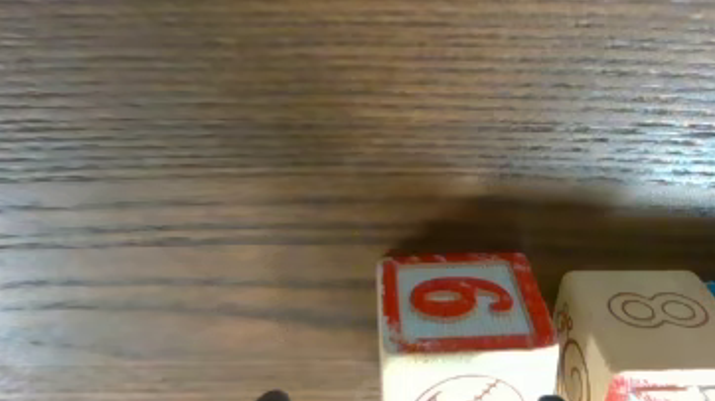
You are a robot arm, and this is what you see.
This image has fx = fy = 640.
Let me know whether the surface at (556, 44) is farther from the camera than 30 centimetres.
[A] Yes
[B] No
[B] No
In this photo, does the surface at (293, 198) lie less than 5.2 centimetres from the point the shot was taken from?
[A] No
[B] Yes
[A] No
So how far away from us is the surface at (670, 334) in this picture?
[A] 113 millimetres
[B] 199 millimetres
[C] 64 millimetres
[A] 113 millimetres
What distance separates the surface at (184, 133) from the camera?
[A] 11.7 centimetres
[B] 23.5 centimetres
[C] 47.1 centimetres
[A] 11.7 centimetres
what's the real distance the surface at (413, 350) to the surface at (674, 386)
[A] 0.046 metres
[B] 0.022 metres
[A] 0.046 metres
